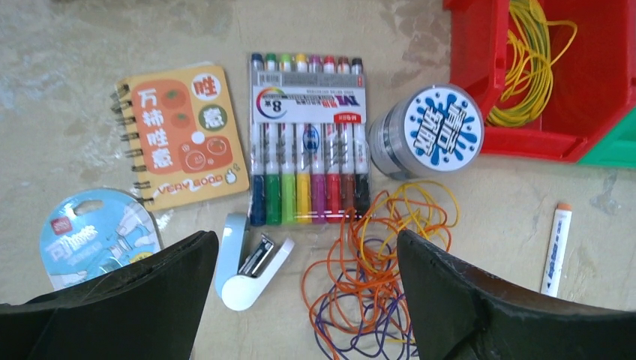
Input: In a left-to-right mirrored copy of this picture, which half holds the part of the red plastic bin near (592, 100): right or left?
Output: left
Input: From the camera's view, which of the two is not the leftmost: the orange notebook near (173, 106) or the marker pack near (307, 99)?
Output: the marker pack
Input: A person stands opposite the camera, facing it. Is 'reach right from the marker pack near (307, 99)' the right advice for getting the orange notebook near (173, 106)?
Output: yes
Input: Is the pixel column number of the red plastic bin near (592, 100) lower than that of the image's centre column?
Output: no
